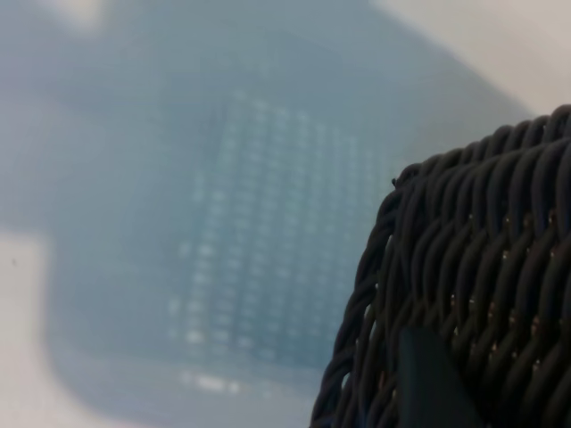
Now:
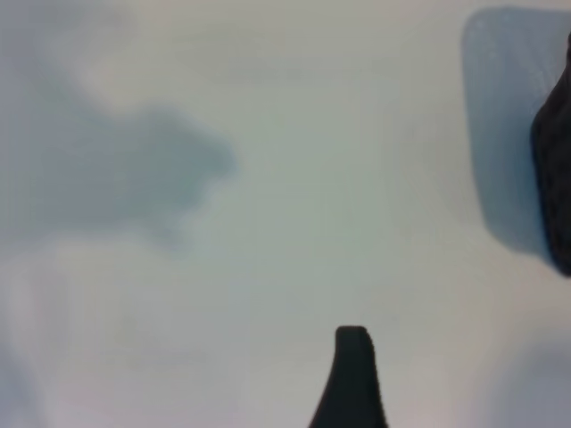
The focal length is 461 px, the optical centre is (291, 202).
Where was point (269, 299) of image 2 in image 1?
out of view
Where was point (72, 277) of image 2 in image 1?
out of view
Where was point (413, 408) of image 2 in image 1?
out of view
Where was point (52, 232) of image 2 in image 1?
out of view
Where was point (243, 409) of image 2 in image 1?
out of view
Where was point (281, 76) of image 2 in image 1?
out of view
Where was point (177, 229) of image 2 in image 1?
out of view
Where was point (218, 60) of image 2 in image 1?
out of view
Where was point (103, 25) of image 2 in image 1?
out of view
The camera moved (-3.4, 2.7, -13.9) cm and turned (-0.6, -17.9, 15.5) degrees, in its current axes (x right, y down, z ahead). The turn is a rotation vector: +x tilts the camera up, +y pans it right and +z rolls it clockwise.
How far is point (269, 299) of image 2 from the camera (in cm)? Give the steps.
Match in image 1: out of view, so can't triangulate
Depth ≈ 29.1 cm
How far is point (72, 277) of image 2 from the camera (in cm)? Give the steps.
Match in image 1: out of view, so can't triangulate
Depth ≈ 27.4 cm
